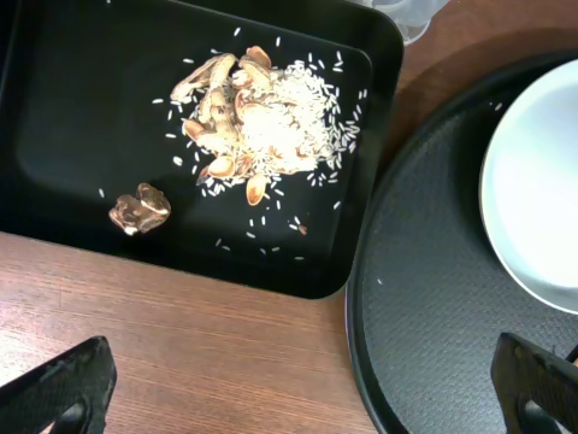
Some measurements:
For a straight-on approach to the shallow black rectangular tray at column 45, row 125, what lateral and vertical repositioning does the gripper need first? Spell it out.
One hundred eighty millimetres left and twelve millimetres up.

